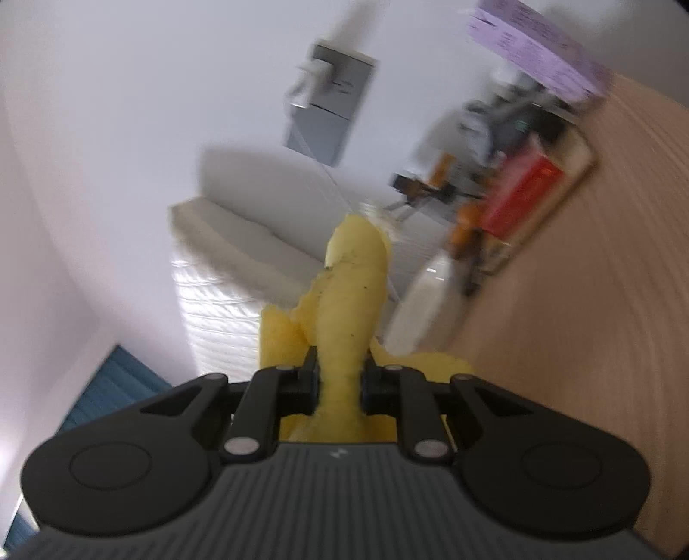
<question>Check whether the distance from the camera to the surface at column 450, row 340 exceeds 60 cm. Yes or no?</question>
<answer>no</answer>
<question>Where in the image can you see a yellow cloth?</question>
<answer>column 349, row 310</answer>
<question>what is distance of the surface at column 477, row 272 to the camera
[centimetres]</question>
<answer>26.8 cm, roughly.</answer>
